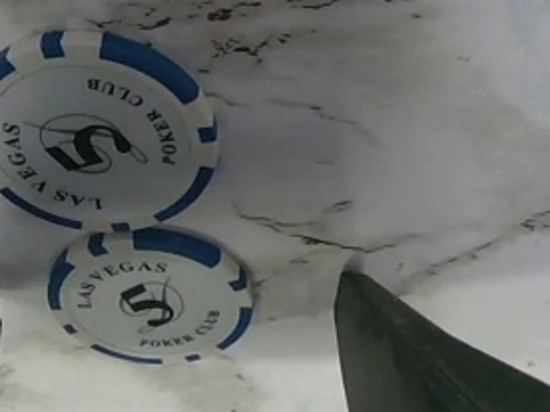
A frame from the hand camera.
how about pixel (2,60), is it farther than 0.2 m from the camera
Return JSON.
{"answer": false}
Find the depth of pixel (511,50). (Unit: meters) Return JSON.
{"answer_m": 0.113}
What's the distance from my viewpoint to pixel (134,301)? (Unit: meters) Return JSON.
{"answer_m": 0.153}
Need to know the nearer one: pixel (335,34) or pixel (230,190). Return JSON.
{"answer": "pixel (335,34)"}
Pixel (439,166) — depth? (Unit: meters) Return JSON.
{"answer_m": 0.129}
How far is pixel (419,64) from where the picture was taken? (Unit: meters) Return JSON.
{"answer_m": 0.115}
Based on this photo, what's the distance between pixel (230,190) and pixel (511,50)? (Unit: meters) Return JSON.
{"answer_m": 0.049}
